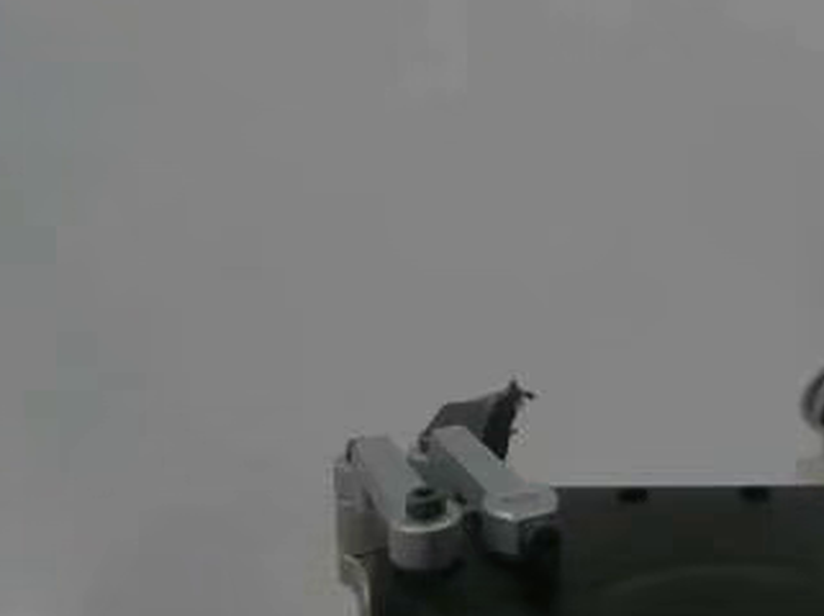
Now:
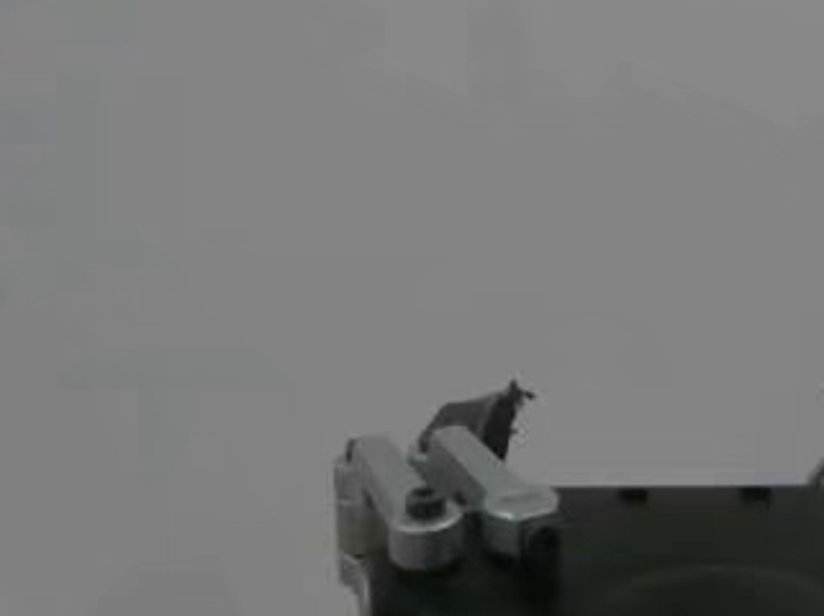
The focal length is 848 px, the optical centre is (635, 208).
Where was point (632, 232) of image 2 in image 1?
[639, 156]
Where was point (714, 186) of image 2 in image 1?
[721, 111]
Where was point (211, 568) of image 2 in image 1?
[231, 482]
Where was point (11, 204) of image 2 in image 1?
[22, 128]
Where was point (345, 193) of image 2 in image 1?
[353, 118]
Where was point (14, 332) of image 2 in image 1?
[31, 255]
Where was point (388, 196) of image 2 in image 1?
[396, 120]
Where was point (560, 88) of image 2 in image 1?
[567, 12]
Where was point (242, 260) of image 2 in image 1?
[252, 184]
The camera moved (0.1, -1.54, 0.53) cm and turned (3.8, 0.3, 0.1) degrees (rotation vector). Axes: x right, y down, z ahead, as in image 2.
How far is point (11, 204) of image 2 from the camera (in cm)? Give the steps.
Same point in image 1: (22, 128)
Lens distortion: too large to triangulate
Estimated depth ≈ 66.0 cm
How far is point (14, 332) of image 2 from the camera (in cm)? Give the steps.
Same point in image 1: (31, 255)
Lens distortion: too large to triangulate
Estimated depth ≈ 65.8 cm
